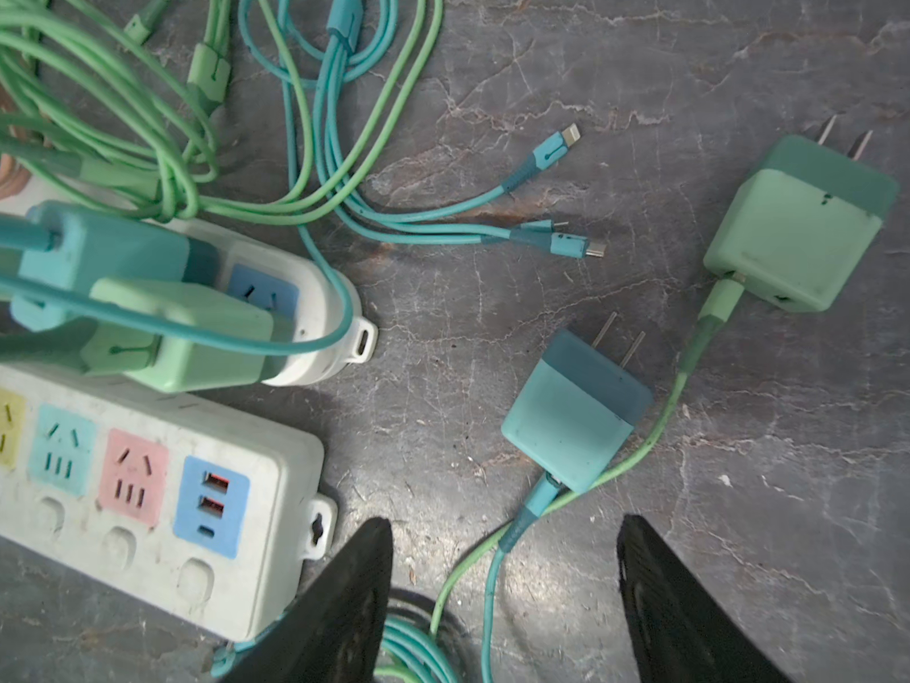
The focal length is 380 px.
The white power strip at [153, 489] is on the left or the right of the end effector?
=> Confirmed: left.
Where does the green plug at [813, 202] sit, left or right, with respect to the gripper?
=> That's right.
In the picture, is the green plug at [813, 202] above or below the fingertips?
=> In the picture, the green plug at [813, 202] is above the fingertips.
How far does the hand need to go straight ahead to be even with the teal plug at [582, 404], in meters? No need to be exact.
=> 0.05 m along the approach axis.
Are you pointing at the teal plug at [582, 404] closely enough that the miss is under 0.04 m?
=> yes
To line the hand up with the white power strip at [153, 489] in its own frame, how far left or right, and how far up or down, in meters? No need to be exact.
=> Move 0.16 m to the left and 0.05 m down.
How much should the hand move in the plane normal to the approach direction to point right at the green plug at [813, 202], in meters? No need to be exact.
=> The alignment correction needed for the green plug at [813, 202] in the gripper's own frame is 0.10 m to the right and 0.07 m up.
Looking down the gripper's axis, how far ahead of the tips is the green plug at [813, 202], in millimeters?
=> About 73 mm, forward only.
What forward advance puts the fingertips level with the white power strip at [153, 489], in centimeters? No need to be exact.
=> The white power strip at [153, 489]: 6 cm.
